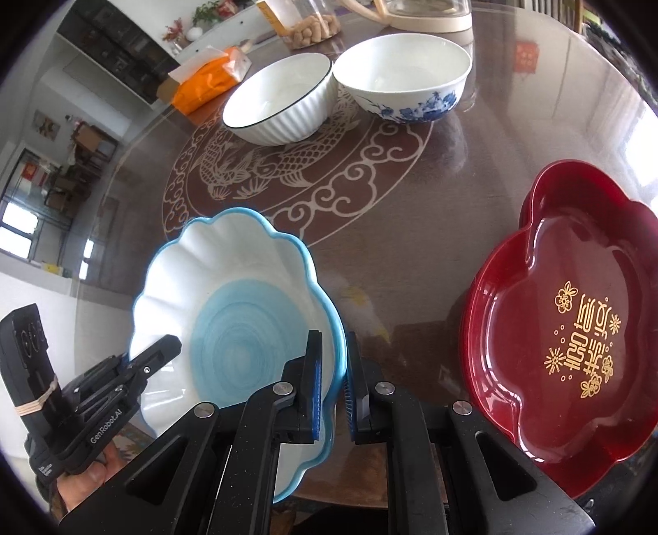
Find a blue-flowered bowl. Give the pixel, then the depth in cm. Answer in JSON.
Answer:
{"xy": [403, 82], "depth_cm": 17.2}

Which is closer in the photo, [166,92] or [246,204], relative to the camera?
[246,204]

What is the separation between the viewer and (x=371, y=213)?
0.175 metres

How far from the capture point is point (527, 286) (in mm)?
106

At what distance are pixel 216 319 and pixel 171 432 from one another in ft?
0.422

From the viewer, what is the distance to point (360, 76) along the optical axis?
17.2 cm

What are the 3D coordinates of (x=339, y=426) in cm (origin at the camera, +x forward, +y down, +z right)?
(14.3, 10.0, 0.9)

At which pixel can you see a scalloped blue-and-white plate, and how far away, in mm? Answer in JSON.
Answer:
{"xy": [247, 329], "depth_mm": 166}

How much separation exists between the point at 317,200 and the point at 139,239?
297mm

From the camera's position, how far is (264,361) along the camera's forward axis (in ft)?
0.514

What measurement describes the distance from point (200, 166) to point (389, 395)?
0.333 m

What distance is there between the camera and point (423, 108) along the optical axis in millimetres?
140

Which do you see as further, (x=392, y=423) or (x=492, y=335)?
(x=492, y=335)

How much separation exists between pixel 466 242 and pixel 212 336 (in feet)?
0.632

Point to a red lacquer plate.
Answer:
(576, 329)

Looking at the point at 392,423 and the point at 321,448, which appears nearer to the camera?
the point at 392,423

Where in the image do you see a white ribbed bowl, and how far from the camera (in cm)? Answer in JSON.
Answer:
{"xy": [280, 103], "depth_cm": 21.3}

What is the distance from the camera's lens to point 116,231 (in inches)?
14.44

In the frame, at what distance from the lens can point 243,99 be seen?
20.5cm

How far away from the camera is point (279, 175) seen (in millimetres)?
220

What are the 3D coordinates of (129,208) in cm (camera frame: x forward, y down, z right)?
(36.3, -12.1, -37.1)
